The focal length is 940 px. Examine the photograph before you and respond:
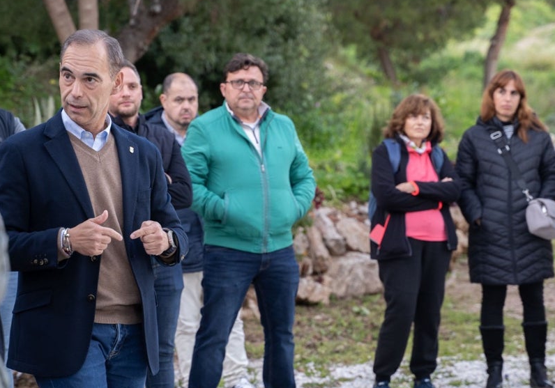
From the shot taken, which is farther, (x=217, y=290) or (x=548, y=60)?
(x=548, y=60)

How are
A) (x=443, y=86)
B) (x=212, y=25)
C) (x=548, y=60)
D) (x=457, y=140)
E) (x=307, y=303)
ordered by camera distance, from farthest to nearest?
(x=548, y=60) → (x=443, y=86) → (x=457, y=140) → (x=212, y=25) → (x=307, y=303)

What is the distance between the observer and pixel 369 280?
10.5 metres

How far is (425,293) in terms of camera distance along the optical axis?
21.3 feet

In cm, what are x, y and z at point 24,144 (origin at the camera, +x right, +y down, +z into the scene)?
(-88, -17, 321)

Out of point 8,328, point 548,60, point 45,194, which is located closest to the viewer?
point 45,194

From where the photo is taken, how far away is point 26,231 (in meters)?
3.21

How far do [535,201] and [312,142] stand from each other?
7.29m

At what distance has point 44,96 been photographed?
1157 cm

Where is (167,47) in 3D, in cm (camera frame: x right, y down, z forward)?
(-150, -200, 1283)

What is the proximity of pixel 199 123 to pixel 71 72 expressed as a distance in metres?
2.30

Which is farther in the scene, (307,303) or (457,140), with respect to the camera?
(457,140)

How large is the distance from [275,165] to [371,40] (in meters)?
17.8

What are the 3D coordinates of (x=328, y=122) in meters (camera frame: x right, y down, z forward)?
(0.77, -1.08, 14.29)

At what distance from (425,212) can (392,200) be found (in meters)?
0.26

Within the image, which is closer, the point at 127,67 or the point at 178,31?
the point at 127,67

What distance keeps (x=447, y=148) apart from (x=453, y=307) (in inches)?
202

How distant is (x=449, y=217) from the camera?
646 cm

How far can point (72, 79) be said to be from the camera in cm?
325

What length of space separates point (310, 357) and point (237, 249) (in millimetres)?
2979

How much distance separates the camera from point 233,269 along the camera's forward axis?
5.39m

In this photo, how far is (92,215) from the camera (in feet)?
10.5

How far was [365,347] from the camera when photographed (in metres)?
8.50
